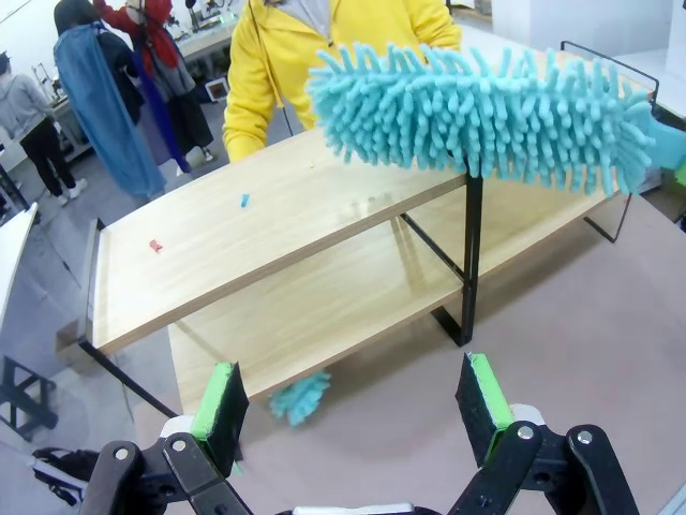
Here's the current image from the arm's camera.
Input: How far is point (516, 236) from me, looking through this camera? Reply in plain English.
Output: In camera coordinates, point (516, 236) has a depth of 52 centimetres.
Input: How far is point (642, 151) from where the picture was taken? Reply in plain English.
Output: In this image, the depth of point (642, 151) is roughly 20 centimetres.
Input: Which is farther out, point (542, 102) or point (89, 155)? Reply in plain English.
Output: Of point (542, 102) and point (89, 155), the one farther from the camera is point (89, 155).
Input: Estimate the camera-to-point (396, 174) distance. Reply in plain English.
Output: From where the picture was taken, point (396, 174) is about 38 centimetres away.
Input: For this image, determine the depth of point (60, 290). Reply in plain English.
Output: In camera coordinates, point (60, 290) has a depth of 214 centimetres.
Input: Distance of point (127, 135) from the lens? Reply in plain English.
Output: The z-distance from the camera to point (127, 135) is 216 centimetres.
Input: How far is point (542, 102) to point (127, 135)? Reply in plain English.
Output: A straight line from point (542, 102) to point (127, 135) would be 257 centimetres long.
